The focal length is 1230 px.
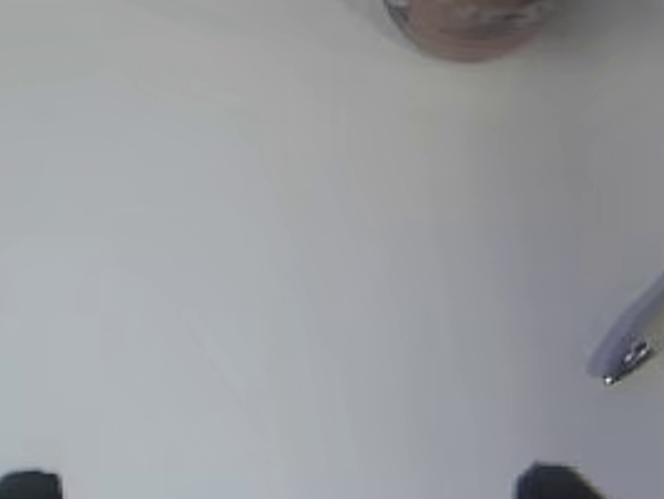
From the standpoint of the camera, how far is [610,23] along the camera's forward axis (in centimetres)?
39.8

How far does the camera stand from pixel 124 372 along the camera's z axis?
382mm

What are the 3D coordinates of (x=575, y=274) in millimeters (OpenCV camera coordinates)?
(76, 8, 390)

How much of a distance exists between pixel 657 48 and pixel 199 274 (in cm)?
16.2

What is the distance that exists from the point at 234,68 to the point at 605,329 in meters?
0.142

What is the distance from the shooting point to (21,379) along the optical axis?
381 mm

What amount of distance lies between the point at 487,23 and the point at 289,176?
0.269 ft

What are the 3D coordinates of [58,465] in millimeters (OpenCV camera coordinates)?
(-85, 67, 379)

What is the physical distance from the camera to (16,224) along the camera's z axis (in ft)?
1.266

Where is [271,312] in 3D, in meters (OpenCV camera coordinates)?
(-0.019, 0.020, 0.385)

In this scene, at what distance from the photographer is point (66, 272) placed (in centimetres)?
38.5

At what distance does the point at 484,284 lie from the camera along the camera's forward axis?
1.275ft

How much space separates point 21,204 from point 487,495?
0.171 metres

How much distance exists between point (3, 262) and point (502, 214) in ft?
0.519

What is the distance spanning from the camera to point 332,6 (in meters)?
0.395

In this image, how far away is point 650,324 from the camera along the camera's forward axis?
1.250 ft

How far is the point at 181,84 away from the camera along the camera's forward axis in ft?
1.284
